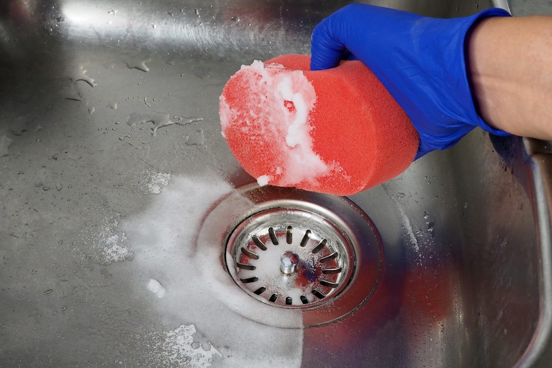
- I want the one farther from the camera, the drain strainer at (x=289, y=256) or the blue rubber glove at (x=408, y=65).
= drain strainer
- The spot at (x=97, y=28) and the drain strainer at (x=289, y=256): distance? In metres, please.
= 0.276
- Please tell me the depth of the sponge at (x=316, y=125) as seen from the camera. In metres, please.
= 0.524
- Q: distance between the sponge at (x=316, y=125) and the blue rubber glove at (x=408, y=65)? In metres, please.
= 0.073
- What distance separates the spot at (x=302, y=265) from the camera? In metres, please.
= 0.586
